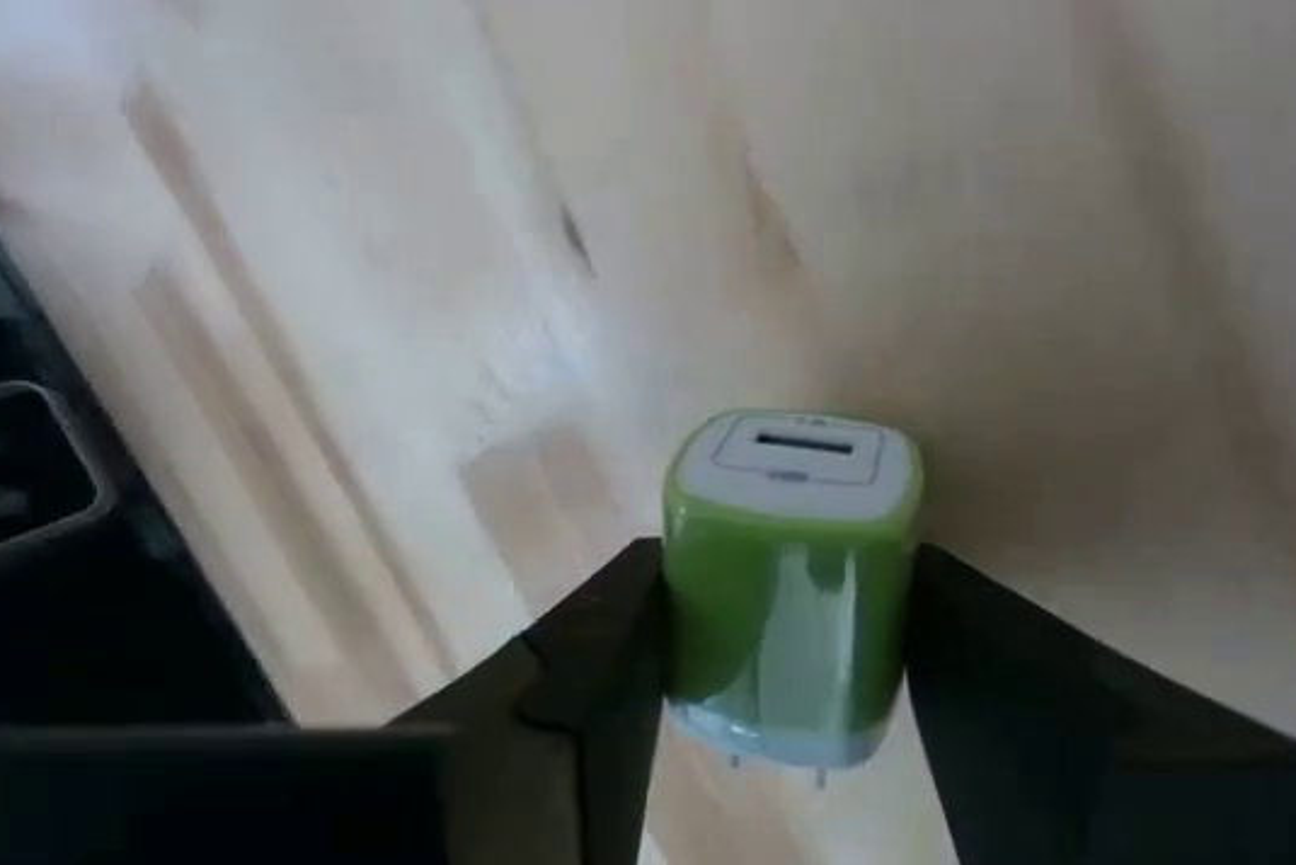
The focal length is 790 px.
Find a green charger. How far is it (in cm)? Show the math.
Location: (790, 483)
Edges: (762, 757), (802, 415)
Apparent size = sqrt((802 - 762)^2 + (757 - 415)^2) = 344 px
Physical size ≈ 4.2 cm
Depth = focal length * physical size / apparent size = 790 * 4.2 / 344 = 9.6 cm
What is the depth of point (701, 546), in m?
0.09
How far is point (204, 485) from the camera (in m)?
0.23
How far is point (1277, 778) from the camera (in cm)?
4.3
